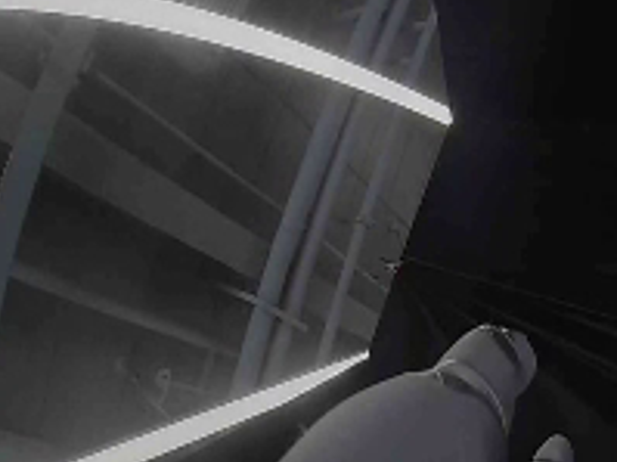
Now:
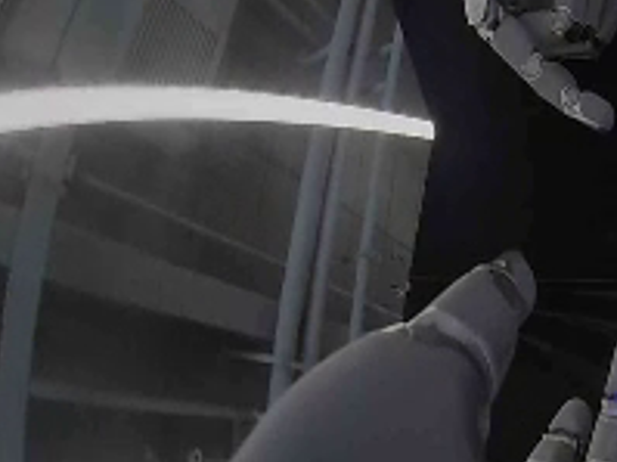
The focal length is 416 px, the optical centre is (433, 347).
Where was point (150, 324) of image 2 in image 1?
[141, 235]
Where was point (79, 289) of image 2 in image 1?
[76, 184]
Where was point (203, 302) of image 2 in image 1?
[196, 227]
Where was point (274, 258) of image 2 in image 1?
[273, 202]
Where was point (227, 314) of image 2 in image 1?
[218, 245]
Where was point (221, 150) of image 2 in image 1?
[239, 81]
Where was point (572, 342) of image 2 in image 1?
[546, 360]
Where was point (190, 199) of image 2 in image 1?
[200, 123]
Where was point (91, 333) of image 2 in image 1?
[81, 230]
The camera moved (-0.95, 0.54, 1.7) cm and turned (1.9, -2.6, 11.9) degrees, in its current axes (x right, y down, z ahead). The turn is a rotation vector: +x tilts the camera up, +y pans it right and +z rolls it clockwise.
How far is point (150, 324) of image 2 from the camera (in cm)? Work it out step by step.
Same point in image 1: (141, 235)
Lens distortion: too large to triangulate
Depth by eye ≈ 188.0 cm
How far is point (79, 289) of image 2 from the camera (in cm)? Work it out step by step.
Same point in image 1: (76, 184)
Lens distortion: too large to triangulate
Depth by eye ≈ 161.1 cm
